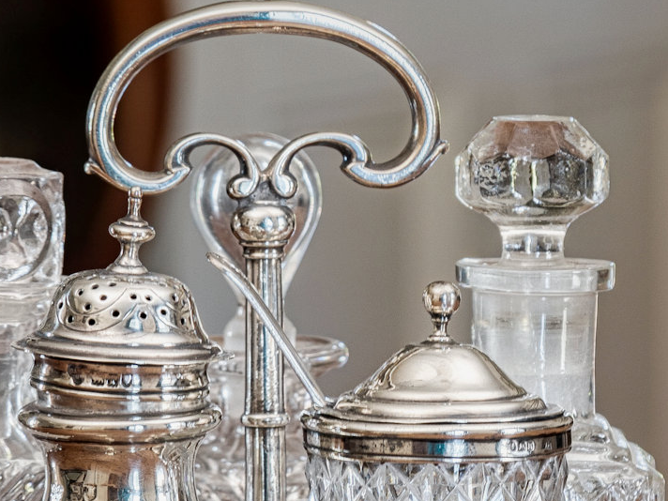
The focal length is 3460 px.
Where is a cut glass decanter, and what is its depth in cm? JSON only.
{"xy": [602, 460], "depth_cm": 76.4}
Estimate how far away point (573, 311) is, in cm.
76.4
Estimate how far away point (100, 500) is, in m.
0.72
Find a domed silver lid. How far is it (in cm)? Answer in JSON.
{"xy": [437, 403], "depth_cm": 71.1}
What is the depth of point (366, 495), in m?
0.73
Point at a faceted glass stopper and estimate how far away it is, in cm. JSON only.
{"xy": [533, 180], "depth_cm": 75.9}
